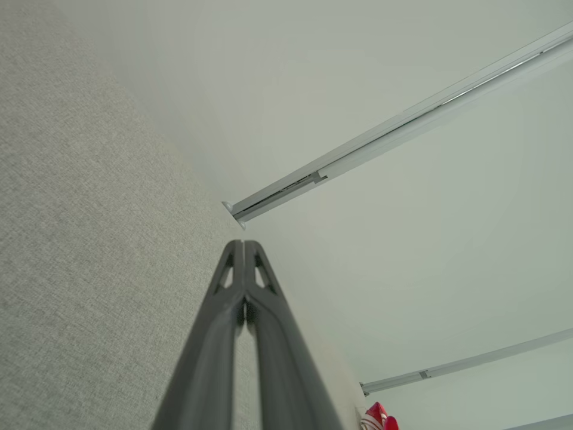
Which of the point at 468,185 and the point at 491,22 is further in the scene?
the point at 468,185

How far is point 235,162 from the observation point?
768 millimetres

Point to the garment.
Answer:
(379, 418)

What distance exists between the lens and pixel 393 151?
0.777 m

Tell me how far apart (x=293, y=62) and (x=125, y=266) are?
23.67 inches

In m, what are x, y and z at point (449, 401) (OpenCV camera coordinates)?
(0.748, 0.856, 1.354)

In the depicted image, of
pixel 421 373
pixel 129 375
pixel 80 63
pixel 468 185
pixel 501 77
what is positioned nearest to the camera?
pixel 129 375

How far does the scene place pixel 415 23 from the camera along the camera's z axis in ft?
2.094

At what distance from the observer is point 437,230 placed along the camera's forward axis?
2.975 feet

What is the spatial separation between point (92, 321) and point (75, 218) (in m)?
0.074

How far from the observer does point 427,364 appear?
125.0cm

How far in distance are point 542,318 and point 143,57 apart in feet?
5.019

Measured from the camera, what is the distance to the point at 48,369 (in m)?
0.135

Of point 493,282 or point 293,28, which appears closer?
point 293,28

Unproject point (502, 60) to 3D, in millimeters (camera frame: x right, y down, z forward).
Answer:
(475, -340, 688)

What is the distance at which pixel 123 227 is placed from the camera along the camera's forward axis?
22.7 centimetres

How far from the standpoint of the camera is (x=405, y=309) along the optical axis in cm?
107.8

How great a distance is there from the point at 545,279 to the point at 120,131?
1302mm
